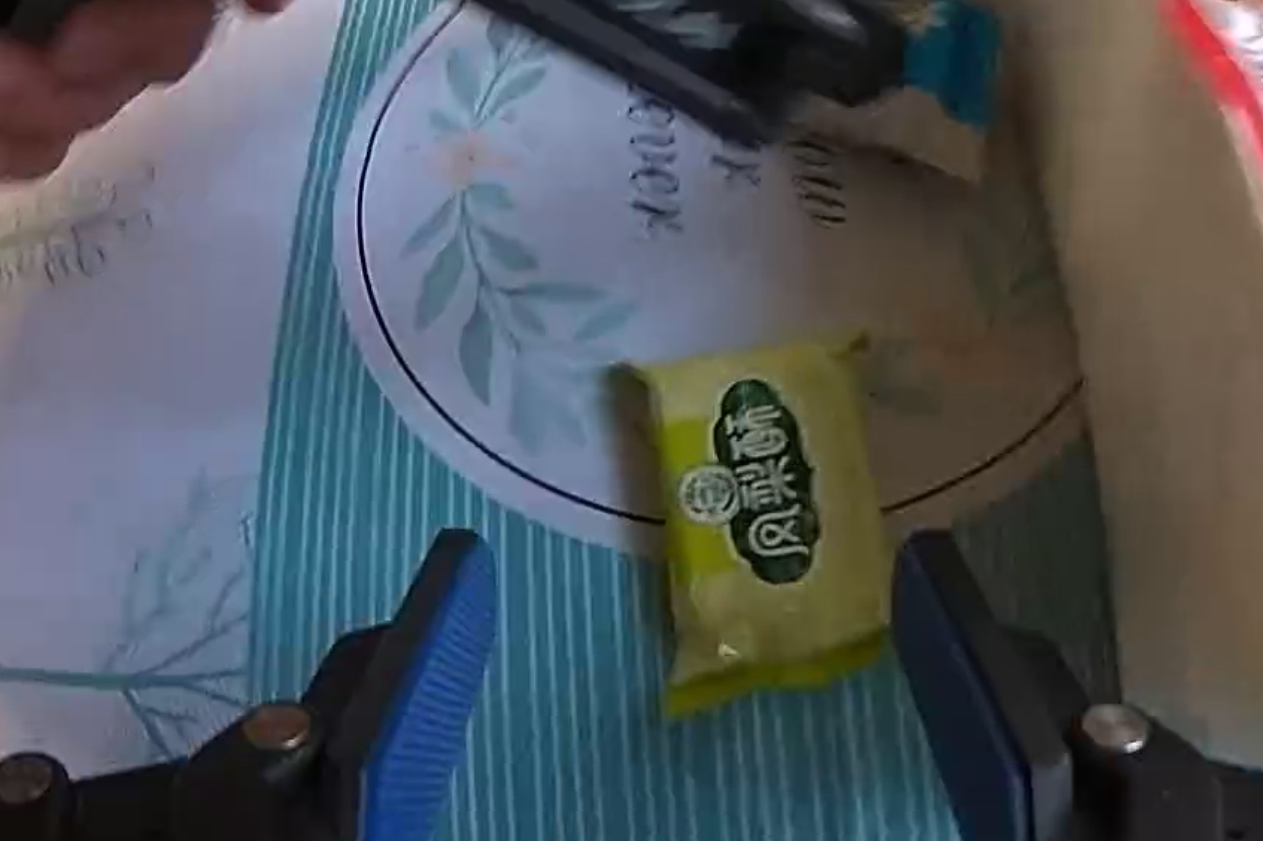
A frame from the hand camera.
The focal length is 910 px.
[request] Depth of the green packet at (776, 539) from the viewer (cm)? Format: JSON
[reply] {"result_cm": 15.7}
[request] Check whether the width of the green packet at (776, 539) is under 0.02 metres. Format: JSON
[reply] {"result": false}
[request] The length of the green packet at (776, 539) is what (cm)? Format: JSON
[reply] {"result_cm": 6.3}
